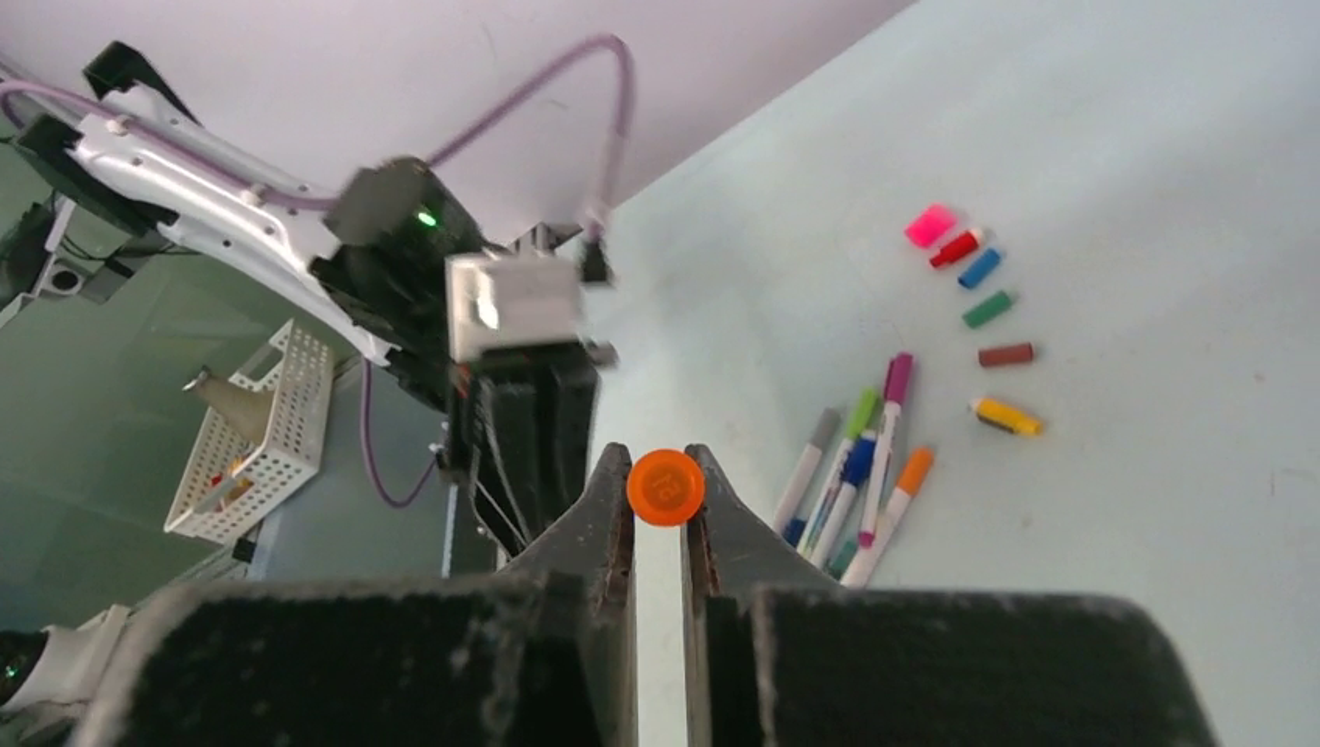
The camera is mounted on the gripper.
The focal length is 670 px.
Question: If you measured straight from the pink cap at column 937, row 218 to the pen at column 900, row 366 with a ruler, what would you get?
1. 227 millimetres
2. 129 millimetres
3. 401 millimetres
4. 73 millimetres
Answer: 2

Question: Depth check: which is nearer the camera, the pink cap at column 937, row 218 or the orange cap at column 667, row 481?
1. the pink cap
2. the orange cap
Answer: 2

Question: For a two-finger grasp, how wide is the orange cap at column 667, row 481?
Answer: 13 millimetres

